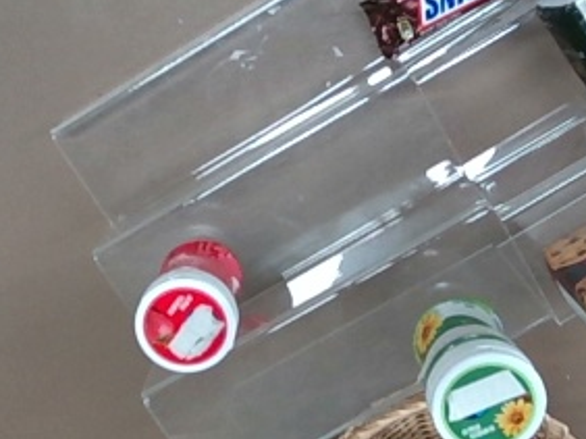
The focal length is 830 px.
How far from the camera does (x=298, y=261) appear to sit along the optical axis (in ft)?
1.909

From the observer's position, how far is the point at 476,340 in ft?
1.166

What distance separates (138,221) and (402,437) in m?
0.239

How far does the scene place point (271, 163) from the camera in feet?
1.848

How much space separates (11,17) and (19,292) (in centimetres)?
19.1

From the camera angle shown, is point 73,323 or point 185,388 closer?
point 185,388

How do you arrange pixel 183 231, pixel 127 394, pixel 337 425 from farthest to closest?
pixel 127 394, pixel 183 231, pixel 337 425

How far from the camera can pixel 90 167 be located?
0.568 metres

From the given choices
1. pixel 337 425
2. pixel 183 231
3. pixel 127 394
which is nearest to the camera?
pixel 337 425

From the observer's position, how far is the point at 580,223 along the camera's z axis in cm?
54.9

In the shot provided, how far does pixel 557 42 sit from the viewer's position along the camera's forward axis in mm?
530

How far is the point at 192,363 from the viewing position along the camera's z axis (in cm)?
41.9

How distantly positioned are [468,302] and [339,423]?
127 mm

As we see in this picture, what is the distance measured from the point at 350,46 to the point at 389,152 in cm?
7.7

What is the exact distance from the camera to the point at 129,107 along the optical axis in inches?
21.86

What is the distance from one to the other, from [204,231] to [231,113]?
0.271 feet

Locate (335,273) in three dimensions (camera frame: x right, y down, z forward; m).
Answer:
(0.029, 0.037, 0.568)

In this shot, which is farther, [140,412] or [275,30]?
[140,412]

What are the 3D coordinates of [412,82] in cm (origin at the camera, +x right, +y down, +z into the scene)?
(8.1, -9.3, 55.4)

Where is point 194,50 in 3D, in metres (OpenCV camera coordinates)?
(-0.065, -0.112, 0.548)

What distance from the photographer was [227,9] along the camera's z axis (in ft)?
1.784

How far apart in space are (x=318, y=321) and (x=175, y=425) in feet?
0.357
